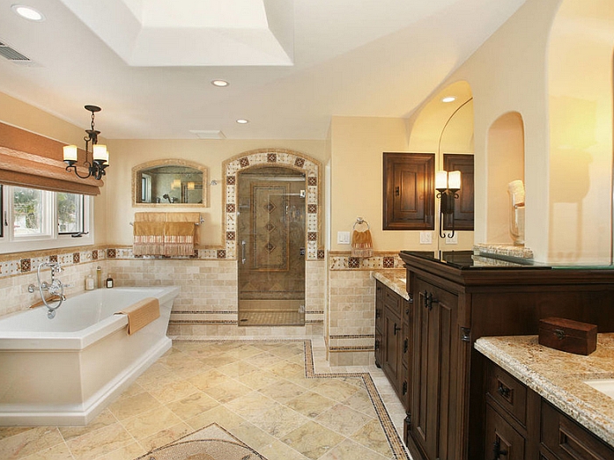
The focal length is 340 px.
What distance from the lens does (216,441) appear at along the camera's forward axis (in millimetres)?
2268

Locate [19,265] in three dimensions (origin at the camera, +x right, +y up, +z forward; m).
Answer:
(-2.57, -0.32, 3.13)

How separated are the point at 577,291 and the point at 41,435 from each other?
3307 mm

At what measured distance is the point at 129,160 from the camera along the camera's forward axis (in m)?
4.34

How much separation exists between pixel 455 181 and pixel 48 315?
3.86 m

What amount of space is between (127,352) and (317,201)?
2542mm

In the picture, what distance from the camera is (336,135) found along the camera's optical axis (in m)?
3.32

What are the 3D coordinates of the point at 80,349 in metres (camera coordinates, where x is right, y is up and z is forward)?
(-1.60, -0.85, 2.47)

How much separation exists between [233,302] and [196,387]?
134cm

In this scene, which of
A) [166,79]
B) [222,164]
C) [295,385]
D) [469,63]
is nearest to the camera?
[469,63]

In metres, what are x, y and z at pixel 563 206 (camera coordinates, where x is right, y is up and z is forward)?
(1.14, 0.11, 1.48)

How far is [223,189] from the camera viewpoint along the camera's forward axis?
14.0ft

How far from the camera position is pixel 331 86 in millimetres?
2613

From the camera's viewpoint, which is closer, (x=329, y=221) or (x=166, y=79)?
(x=166, y=79)

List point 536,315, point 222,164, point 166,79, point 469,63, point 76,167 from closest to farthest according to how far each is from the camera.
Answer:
point 536,315, point 469,63, point 166,79, point 76,167, point 222,164

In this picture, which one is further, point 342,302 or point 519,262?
point 342,302

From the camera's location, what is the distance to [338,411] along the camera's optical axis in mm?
2613

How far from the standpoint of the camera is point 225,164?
4.29 metres

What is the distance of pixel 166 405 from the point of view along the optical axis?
273 cm

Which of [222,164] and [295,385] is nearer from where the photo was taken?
[295,385]

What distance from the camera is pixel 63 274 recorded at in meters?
3.66

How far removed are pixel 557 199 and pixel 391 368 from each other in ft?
6.39

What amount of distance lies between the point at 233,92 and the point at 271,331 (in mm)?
2841
